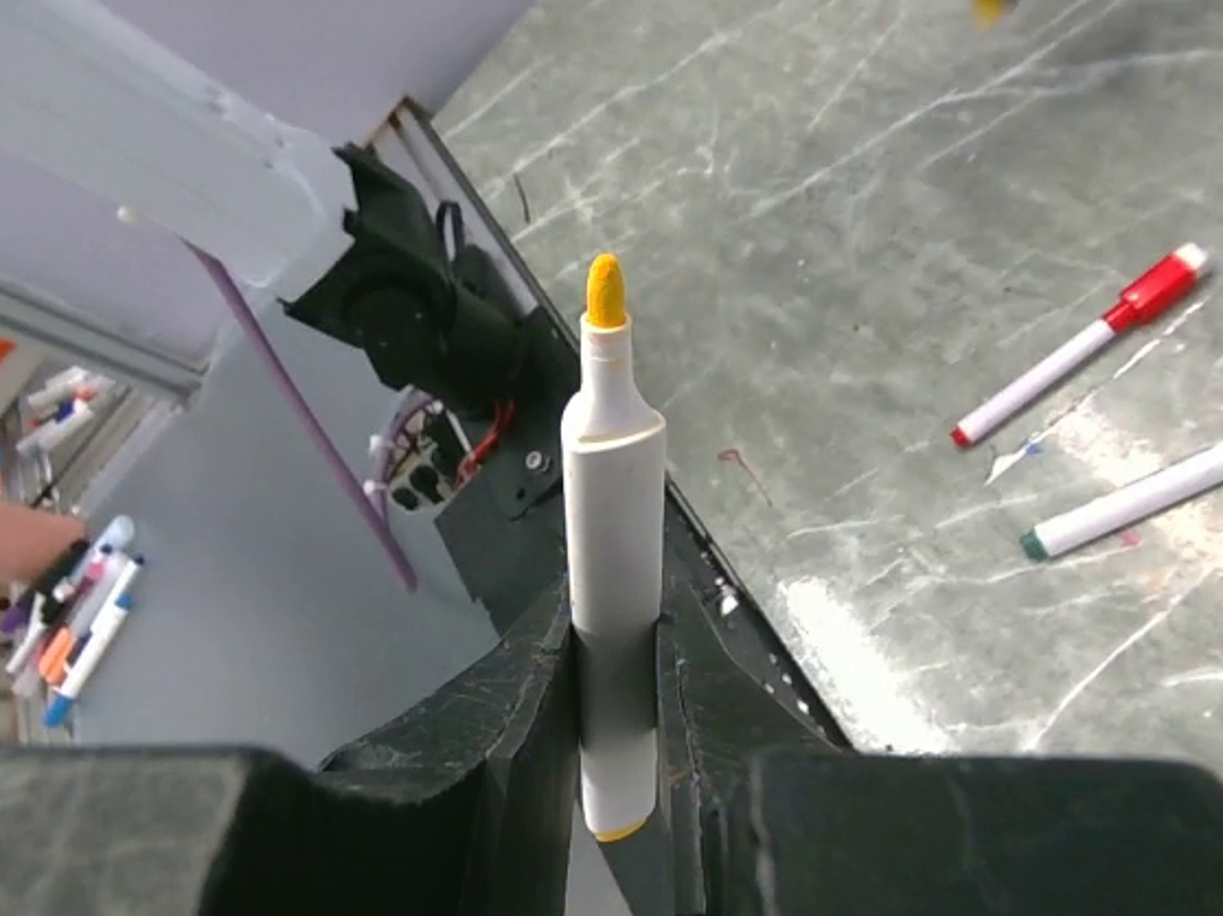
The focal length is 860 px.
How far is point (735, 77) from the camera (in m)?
0.491
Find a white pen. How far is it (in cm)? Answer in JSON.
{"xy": [614, 520], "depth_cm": 10.7}
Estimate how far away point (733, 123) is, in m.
0.481
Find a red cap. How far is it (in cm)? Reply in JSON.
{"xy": [1151, 292], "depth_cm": 32.1}
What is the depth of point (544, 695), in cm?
9.3
